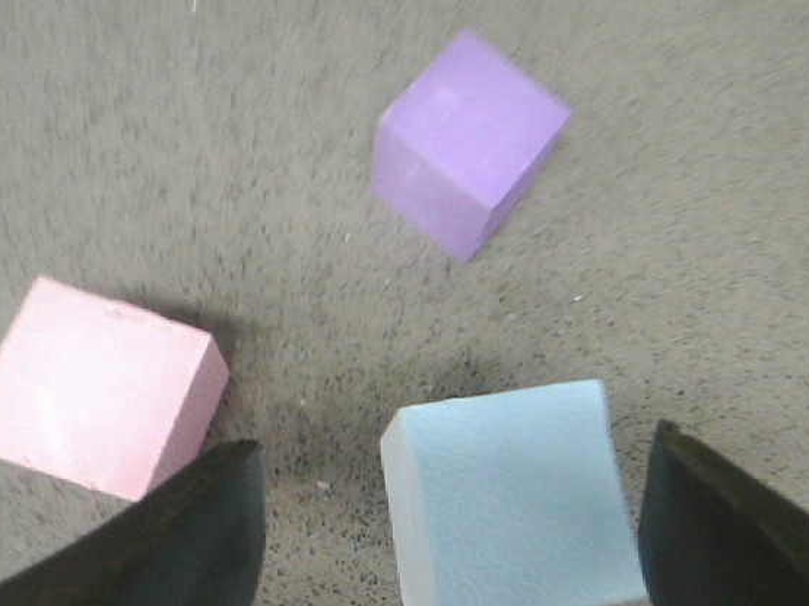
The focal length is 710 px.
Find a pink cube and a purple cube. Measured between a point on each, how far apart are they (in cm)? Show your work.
Pink cube: pixel (104, 390), depth ≈ 23.9 cm
Purple cube: pixel (463, 142), depth ≈ 29.2 cm
Gap across the image ≈ 15.3 cm
Depth gap = 29.2 − 23.9 = 5.3 cm
Total distance = √(gap across the image² + depth gap²) = √(15.3² + 5.3²) = 16.2 cm
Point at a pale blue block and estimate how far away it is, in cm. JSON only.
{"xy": [508, 511], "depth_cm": 18.9}
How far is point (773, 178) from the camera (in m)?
0.391
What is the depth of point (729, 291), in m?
0.365
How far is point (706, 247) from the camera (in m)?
0.370
